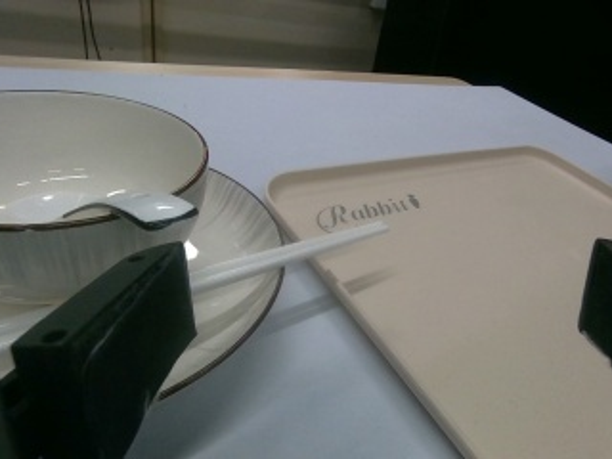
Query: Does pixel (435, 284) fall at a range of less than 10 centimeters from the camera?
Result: nope
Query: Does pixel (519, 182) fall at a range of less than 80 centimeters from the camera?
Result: yep
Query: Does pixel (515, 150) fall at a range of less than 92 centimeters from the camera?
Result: yep
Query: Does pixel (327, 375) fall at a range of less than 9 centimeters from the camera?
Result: nope
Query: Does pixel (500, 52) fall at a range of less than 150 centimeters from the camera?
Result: yep
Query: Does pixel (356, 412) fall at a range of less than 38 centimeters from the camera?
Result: yep
